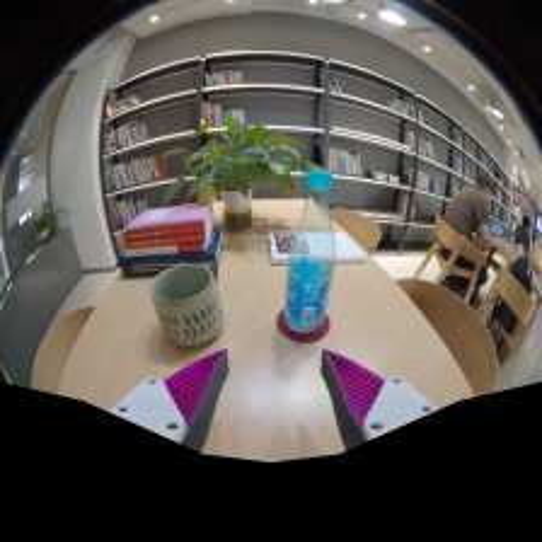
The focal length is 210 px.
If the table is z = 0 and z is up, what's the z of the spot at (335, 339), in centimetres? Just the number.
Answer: 0
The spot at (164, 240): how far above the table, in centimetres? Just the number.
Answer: 8
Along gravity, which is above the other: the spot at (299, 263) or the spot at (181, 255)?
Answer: spot at (299, 263)
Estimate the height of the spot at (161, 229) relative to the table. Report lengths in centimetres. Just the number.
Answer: 10
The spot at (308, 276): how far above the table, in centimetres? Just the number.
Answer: 11
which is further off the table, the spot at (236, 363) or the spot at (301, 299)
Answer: spot at (301, 299)
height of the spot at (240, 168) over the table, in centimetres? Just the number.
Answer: 21
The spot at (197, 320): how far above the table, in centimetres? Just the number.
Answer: 6
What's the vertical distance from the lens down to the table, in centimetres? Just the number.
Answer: 25
